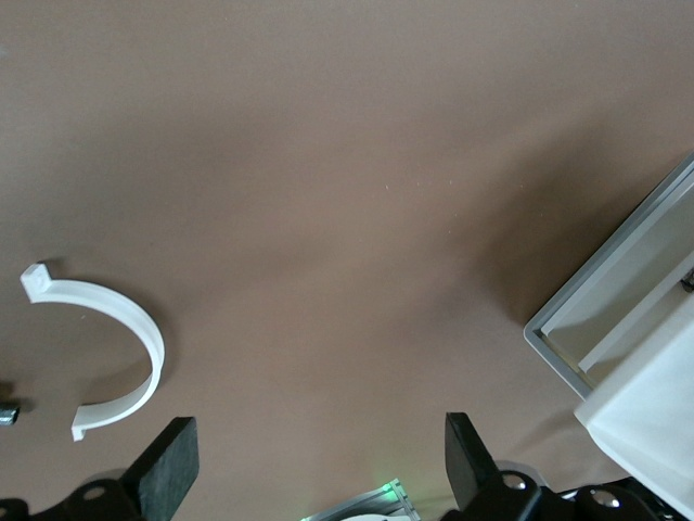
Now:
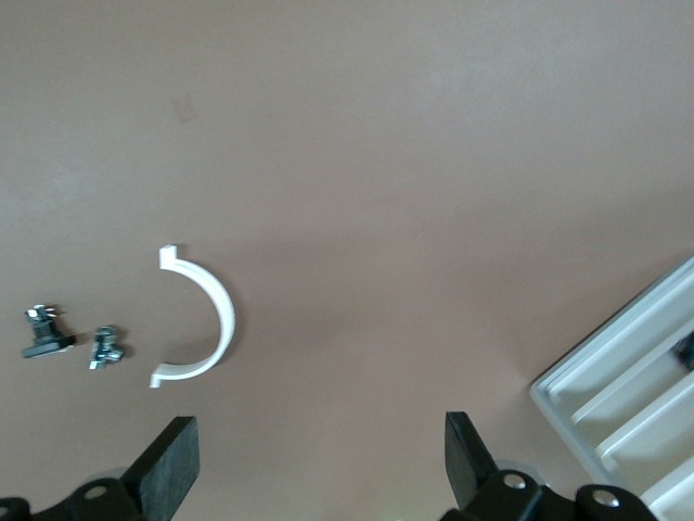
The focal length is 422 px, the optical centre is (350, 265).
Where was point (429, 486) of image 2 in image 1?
[423, 443]
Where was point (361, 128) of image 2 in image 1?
[282, 48]
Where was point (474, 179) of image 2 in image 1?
[447, 103]
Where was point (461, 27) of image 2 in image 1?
out of view
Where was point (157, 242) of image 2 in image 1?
[14, 267]
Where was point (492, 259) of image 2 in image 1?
[475, 202]
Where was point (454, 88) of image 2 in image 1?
out of view
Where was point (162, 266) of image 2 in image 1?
[33, 300]
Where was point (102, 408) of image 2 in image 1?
[14, 473]
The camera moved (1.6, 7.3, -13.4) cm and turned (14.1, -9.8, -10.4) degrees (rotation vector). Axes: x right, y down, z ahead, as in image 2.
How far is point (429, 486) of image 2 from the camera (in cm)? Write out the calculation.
Same point in image 1: (423, 443)
Lens distortion: small
Without the rotation = (423, 443) rotated by (-14.1, 9.8, 10.4) degrees = (467, 615)
Parallax in y = 615 − 486 = 129 px
Pixels from centre = 615 − 265 = 350 px
Depth = (focal length × move down − pixels from centre × move ahead) / parallax = (422 × 7.3 − 350 × (-13.4)) / 129 = (3080.6 − (-4690)) / 129 = 7770.6 / 129 = 60.2 cm
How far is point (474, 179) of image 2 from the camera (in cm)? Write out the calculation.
Same point in image 1: (447, 103)
Lens distortion: small
Without the rotation = (447, 103) rotated by (-14.1, 9.8, 10.4) degrees = (538, 234)
Parallax in x = 538 − 474 = 64 px
Pixels from centre = 538 − 350 = 188 px
Depth = (focal length × move right − pixels from centre × move ahead) / parallax = (422 × 1.6 − 188 × (-13.4)) / 64 = (675.2 − (-2519.2)) / 64 = 3194.4 / 64 = 49.9 cm
